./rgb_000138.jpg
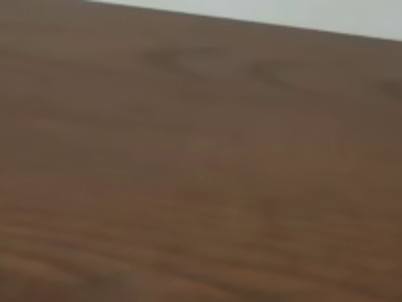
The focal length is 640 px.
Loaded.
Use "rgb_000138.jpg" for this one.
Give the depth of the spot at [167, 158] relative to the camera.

Roughly 415 mm.

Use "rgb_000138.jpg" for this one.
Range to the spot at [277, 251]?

352 mm.

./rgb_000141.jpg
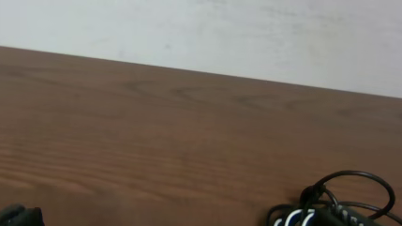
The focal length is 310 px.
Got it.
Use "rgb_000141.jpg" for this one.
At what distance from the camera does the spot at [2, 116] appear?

It's 383 mm away.

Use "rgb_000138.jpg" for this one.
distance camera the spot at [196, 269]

Approximately 337 mm.

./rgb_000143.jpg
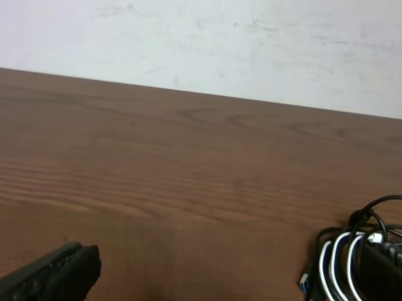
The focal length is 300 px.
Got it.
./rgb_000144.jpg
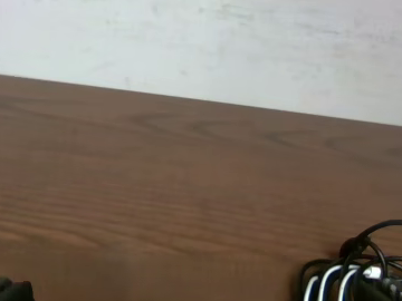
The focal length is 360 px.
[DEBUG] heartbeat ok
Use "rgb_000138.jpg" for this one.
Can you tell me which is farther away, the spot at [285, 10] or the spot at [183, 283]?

The spot at [285, 10] is the more distant one.

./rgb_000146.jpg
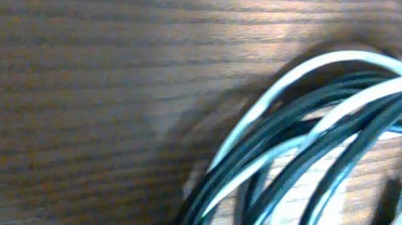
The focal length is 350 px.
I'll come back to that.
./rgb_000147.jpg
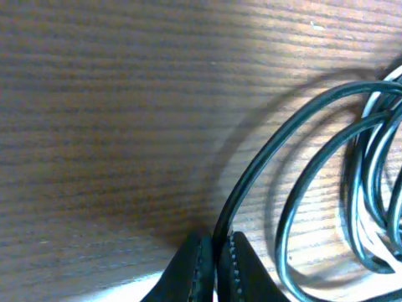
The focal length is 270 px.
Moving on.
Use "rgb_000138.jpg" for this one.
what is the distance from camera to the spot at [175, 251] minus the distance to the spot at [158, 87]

Something like -141 mm.

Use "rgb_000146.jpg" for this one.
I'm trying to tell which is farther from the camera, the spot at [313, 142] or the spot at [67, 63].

The spot at [313, 142].

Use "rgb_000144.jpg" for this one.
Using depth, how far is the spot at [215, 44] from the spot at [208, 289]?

About 392 mm, straight-line.

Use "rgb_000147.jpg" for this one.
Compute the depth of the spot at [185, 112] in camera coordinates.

Its depth is about 89 mm.

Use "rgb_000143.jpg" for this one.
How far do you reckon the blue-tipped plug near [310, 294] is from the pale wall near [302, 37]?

I get 447 mm.

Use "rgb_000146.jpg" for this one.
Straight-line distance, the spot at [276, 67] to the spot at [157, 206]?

Around 55 mm, point to point.

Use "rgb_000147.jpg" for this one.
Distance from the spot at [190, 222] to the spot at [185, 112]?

Roughly 39 mm in a straight line.

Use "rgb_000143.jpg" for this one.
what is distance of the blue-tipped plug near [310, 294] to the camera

It's roughly 256 mm from the lens.

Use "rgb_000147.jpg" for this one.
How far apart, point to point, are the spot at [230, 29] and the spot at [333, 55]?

That's roughly 46 mm.

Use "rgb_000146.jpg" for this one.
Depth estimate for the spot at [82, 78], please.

Roughly 82 mm.

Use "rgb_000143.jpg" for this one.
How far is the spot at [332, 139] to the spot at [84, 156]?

Roughly 394 mm in a straight line.

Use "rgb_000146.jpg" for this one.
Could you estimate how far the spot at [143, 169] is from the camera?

The camera is 94 mm from the spot at [143, 169].

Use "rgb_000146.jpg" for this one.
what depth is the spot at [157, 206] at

Its depth is about 97 mm.

